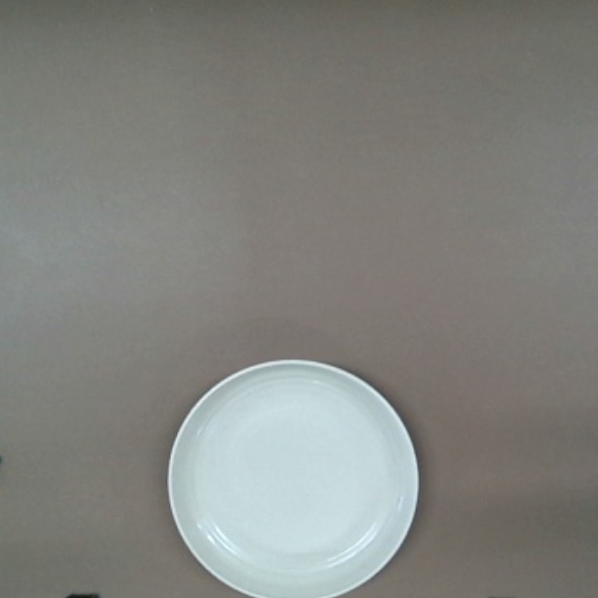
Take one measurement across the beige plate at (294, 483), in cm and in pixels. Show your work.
Physical size: about 20.0 cm
Opposite edges: (168, 482), (419, 482)
Apparent size = 419 - 168 = 251 px
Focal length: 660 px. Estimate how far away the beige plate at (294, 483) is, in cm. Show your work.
Distance = focal length * physical size / apparent size = 660 * 20.0 / 251 = 52.6 cm
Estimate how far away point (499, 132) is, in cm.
51.2
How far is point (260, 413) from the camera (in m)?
0.53
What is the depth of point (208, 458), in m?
0.53
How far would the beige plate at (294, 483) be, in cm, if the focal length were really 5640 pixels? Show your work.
Distance = focal length * physical size / apparent size = 5640 * 20.0 / 251 = 449.4 cm
